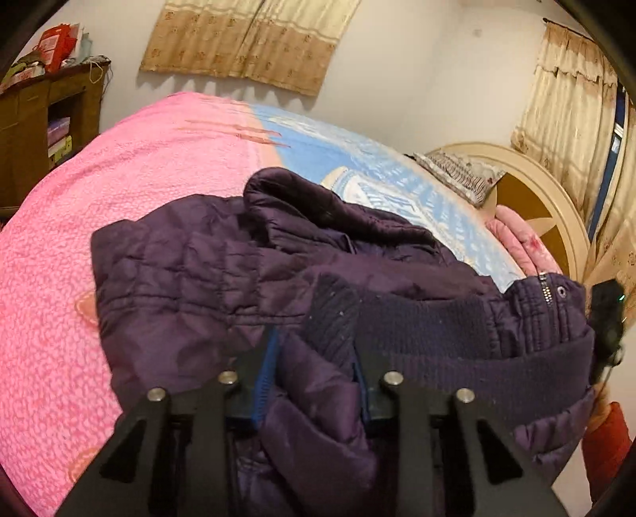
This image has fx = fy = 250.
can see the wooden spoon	No.
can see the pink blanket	Yes.
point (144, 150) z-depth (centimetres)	29.3
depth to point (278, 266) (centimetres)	19.7
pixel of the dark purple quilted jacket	(199, 271)
